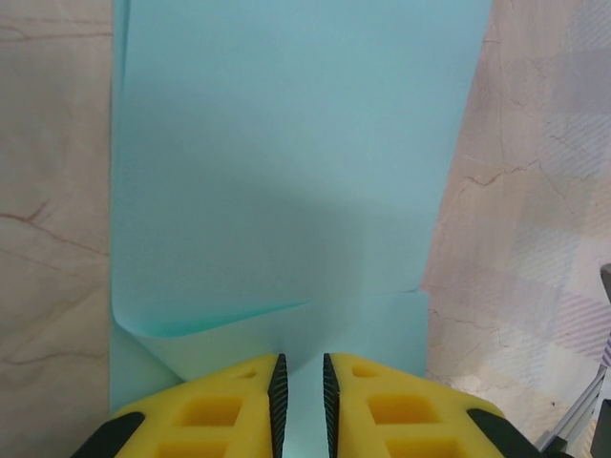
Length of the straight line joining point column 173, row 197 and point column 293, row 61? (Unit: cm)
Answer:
roughly 3.6 centimeters
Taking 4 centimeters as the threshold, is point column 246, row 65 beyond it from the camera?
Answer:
yep
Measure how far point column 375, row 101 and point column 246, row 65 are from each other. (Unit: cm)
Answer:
roughly 3.8 centimeters
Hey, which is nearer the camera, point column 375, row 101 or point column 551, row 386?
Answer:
point column 375, row 101
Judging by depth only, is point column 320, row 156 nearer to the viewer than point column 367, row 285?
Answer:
yep
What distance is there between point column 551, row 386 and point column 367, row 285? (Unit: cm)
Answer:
roughly 30.9 centimeters
